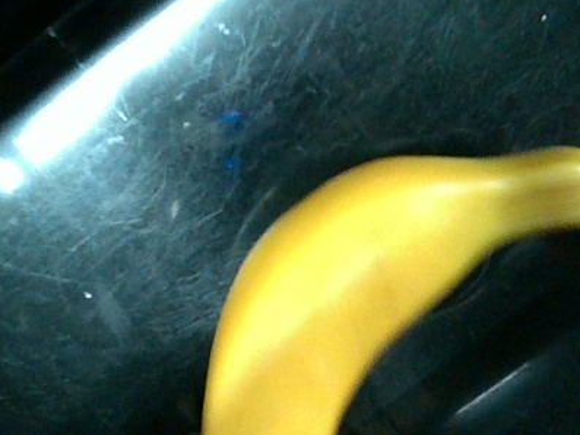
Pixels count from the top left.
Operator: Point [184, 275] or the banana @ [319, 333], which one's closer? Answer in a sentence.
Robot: Of the two, the banana @ [319, 333] and point [184, 275], the one nearest the camera is the banana @ [319, 333].
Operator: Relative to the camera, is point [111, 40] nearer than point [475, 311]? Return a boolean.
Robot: True
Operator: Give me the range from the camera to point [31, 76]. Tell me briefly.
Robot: Point [31, 76] lies at roughly 5.6 inches from the camera.
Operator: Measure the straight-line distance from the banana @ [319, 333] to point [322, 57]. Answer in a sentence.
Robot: The 3D distance between the banana @ [319, 333] and point [322, 57] comes to 2.8 inches.
